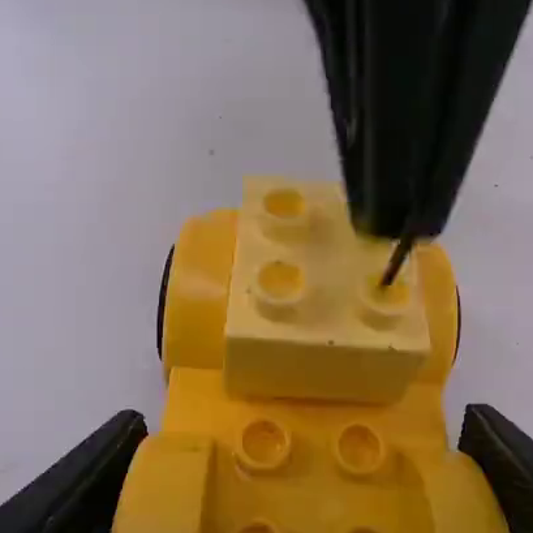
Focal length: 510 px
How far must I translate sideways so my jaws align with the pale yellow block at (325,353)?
right: 0.002 m

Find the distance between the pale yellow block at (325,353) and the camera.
around 0.078 m

